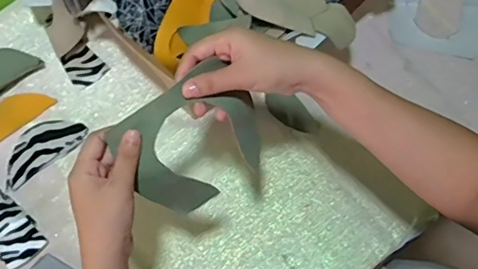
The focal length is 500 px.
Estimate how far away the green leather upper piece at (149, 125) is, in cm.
45.8
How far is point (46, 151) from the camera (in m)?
0.652
